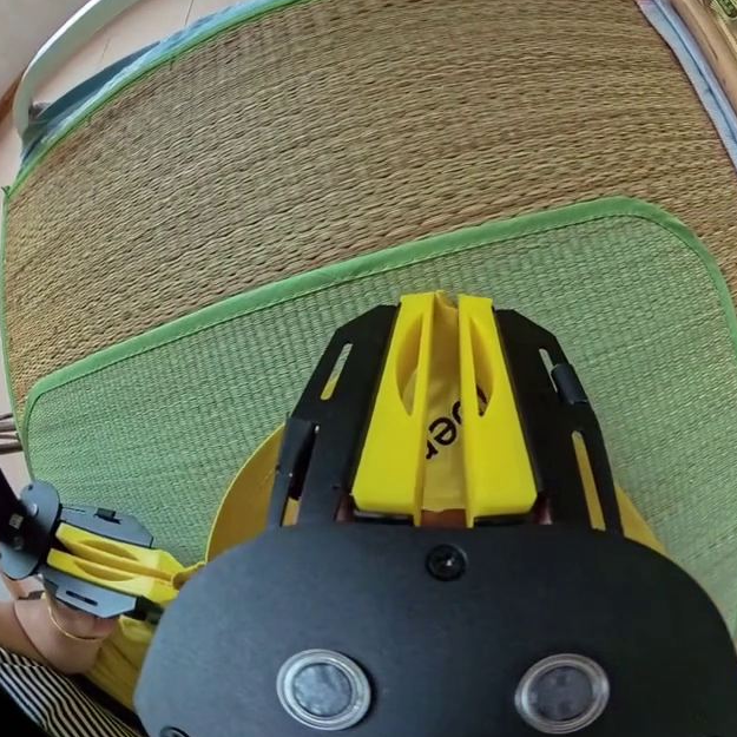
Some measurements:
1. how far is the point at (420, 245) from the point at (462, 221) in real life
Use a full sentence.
The distance from the point at (462, 221) to the point at (420, 245) is 2.9cm.
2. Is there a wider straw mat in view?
Yes
